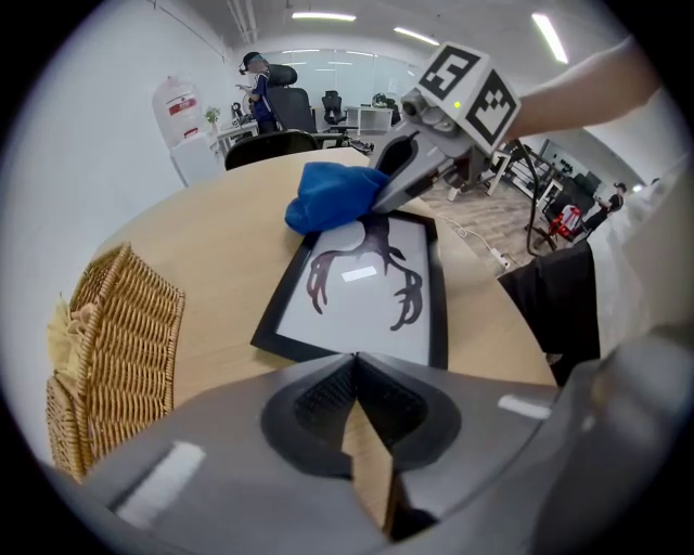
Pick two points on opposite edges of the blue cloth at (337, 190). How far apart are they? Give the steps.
Actual span ≈ 7.1 cm
Endpoints: (332, 228), (341, 163)
Span in the image = sqrt((341 - 332)^2 + (228 - 163)^2) = 66 px
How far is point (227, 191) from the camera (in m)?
0.269
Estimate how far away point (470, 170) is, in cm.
12.6
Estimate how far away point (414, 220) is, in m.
0.202
